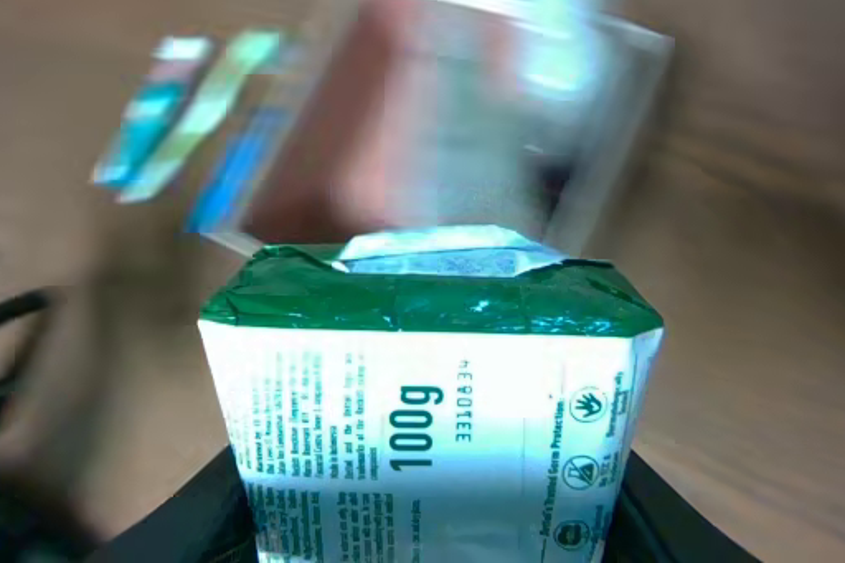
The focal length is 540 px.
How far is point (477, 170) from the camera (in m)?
0.37
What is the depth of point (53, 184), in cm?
49.7
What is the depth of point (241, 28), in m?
0.48
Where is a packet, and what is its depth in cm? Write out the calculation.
Position in the image: (429, 406)
Opposite edges: (217, 393), (642, 393)
Size in the image = 642 − 217 = 425 px
Physical size ≈ 5.0 cm
Distance = focal length × physical size ÷ size in the image = 540 × 5.0 ÷ 425 = 6.4 cm
